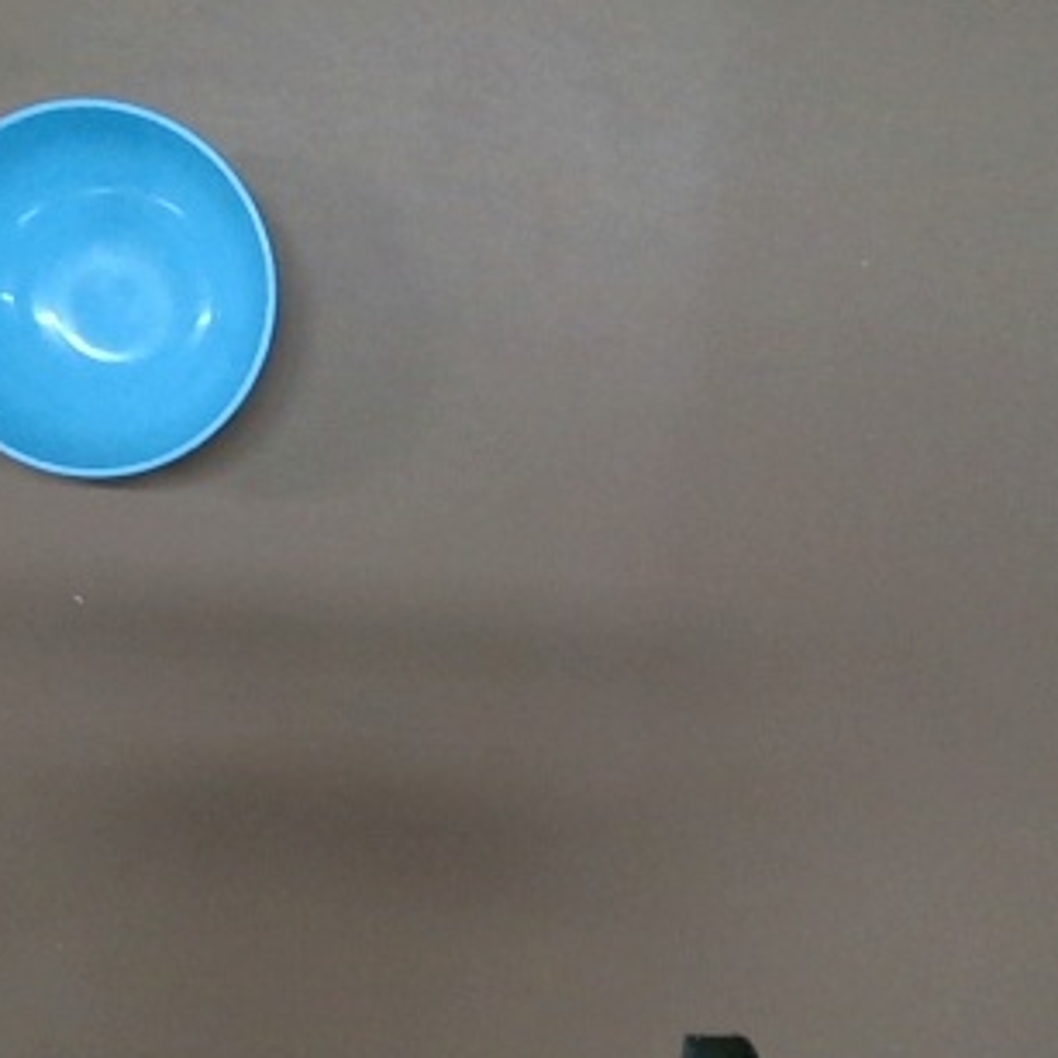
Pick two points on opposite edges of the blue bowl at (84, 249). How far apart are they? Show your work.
True span ≈ 13.5 cm
Edge pixels: (89, 101), (89, 477)
Apparent span = 477 − 101 = 376 px
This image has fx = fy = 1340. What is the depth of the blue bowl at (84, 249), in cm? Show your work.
Distance = focal length × true span ÷ apparent span = 1340 × 13.5 ÷ 376 = 48.1 cm
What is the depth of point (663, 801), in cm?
56.5
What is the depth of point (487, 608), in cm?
55.2
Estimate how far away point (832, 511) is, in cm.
54.6
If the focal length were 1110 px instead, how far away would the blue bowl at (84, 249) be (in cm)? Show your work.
Distance = focal length × true span ÷ apparent span = 1110 × 13.5 ÷ 376 = 39.9 cm
